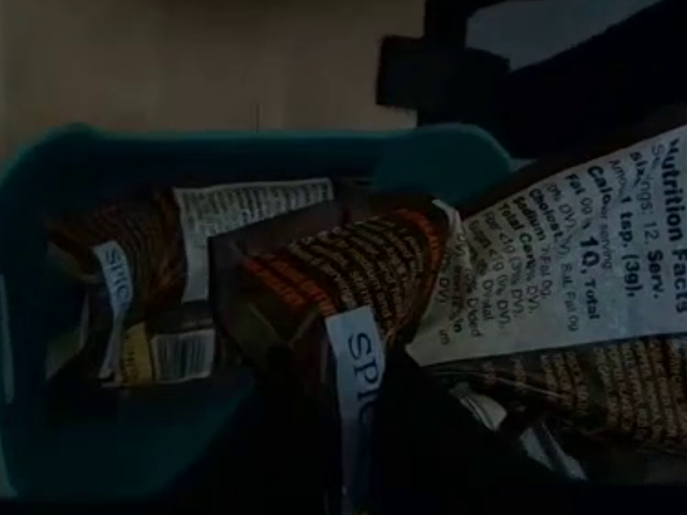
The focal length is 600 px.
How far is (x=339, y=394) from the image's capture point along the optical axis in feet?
0.287

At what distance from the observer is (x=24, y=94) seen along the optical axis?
0.566ft

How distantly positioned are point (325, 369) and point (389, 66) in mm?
170

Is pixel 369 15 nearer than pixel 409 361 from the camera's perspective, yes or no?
No

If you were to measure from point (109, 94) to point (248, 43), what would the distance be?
0.171 ft

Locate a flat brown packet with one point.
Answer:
[596,295]

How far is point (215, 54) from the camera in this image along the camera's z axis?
0.201 m

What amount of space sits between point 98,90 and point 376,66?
0.347 ft

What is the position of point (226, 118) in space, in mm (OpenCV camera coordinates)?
(-42, -49, 206)

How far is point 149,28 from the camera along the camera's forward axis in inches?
7.41

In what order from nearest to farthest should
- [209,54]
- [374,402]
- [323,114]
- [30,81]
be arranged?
[374,402] → [30,81] → [209,54] → [323,114]

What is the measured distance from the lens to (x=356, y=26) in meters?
0.226

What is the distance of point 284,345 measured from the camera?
0.093 meters

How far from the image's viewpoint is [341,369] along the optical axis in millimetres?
88

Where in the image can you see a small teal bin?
(26, 295)

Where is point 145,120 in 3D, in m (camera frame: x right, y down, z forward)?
(-0.066, -0.046, 0.192)

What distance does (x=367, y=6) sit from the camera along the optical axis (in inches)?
8.92

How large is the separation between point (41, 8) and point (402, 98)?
133 millimetres

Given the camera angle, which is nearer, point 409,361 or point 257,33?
point 409,361
